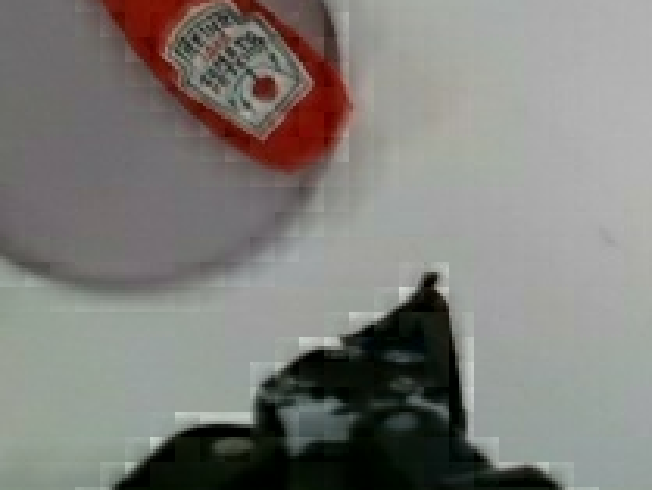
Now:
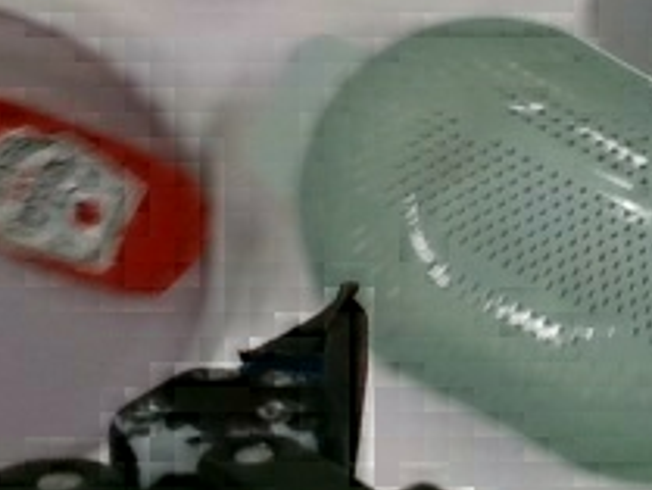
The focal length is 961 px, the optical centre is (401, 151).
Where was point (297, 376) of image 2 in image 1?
on the gripper
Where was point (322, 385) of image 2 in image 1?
on the gripper
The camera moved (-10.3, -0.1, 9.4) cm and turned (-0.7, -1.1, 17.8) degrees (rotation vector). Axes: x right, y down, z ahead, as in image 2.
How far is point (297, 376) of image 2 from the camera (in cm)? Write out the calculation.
Same point in image 1: it moves with the camera, so can't triangulate
Estimated depth ≈ 12.4 cm
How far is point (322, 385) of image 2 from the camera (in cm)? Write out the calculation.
Same point in image 1: it moves with the camera, so can't triangulate
Estimated depth ≈ 12.0 cm
